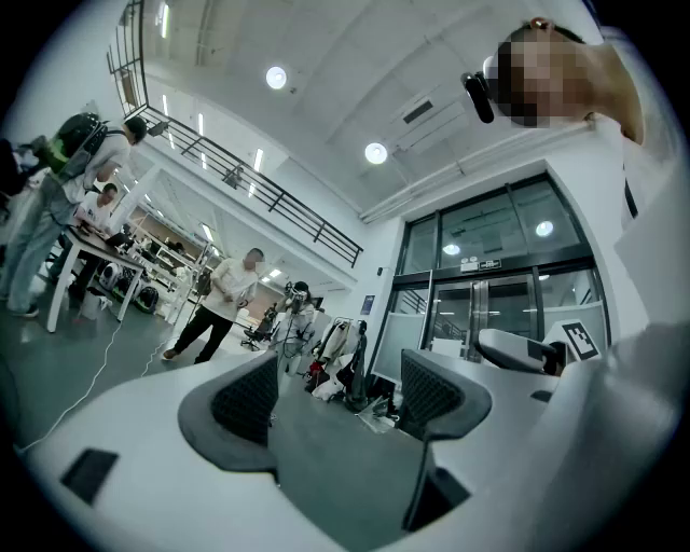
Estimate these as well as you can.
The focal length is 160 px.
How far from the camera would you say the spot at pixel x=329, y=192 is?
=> Roughly 4.643 m
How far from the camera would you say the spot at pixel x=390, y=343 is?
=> Roughly 3.027 m
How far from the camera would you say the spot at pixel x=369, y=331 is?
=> Roughly 3.150 m
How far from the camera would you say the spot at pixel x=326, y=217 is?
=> Roughly 4.412 m
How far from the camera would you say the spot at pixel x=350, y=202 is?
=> Roughly 4.902 m
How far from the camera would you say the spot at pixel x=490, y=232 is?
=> Roughly 2.464 m
